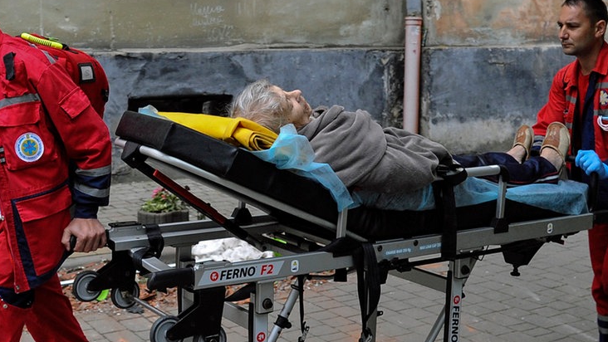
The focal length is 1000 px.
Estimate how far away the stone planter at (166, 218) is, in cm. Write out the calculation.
Endpoints: (136, 217), (189, 217)
Physical span: about 38.7 cm
Span in the image = 189 - 136 = 53 px
Depth = focal length * physical span / span in the image = 1000 * 38.7 / 53 = 730.2 cm
